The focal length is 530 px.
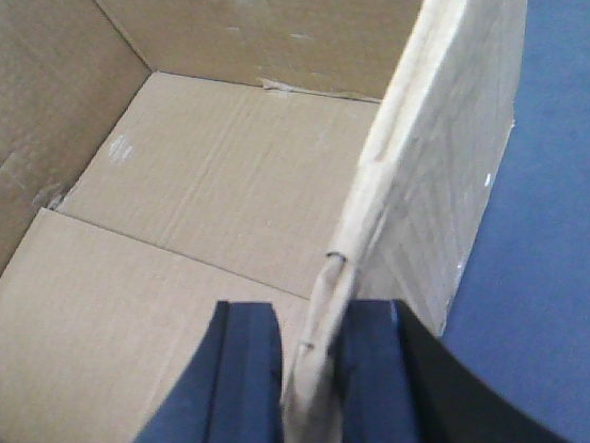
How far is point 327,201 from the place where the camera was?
1.061 feet

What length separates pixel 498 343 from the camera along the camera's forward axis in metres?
0.43

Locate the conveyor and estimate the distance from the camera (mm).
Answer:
(572, 222), 464 mm

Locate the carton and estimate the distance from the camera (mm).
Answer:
(200, 200), 354 mm

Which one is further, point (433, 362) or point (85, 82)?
point (85, 82)

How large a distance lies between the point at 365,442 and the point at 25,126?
13.73 inches

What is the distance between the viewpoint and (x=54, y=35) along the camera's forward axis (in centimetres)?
35.3

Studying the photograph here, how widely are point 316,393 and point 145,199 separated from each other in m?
0.29

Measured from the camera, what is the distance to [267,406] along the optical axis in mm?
80

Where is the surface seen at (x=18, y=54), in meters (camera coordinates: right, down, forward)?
(-0.176, -0.106, 0.336)

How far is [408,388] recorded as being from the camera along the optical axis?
8.6 cm

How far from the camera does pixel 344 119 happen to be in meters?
0.35

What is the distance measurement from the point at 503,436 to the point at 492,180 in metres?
0.41

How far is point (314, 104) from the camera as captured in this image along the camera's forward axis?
0.36 metres

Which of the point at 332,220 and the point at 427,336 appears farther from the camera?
the point at 332,220

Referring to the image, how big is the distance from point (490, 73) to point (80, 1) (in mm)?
300

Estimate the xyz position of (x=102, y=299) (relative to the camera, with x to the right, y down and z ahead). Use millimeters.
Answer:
(-120, 48, 337)

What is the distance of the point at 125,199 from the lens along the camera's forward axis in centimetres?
37.6
